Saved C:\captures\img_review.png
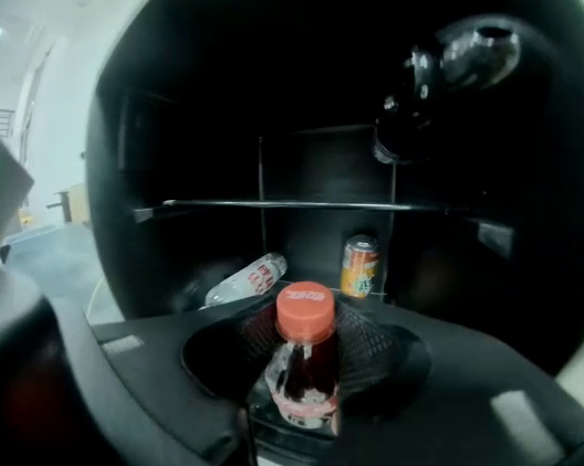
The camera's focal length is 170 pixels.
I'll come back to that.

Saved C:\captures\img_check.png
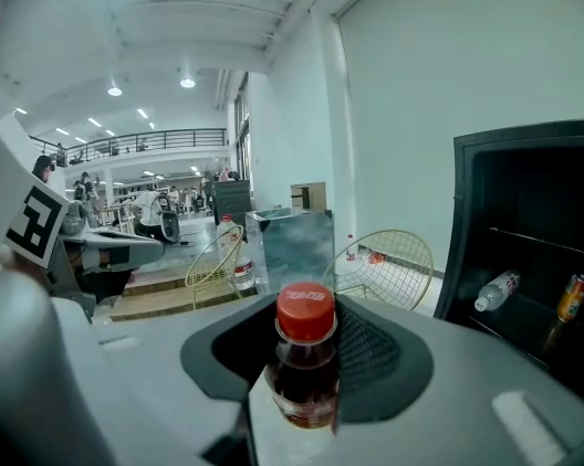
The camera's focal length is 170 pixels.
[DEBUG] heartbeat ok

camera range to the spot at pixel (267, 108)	188.6 cm.
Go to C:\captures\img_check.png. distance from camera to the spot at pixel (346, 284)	117.4 cm.
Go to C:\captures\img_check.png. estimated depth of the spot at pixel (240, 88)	435.2 cm.
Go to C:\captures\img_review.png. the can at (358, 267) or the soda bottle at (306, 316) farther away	The can.
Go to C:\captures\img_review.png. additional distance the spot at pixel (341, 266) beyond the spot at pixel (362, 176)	6.5 cm.
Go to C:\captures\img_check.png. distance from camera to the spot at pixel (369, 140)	95.0 cm.
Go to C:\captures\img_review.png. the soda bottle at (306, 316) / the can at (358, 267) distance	21.5 cm.
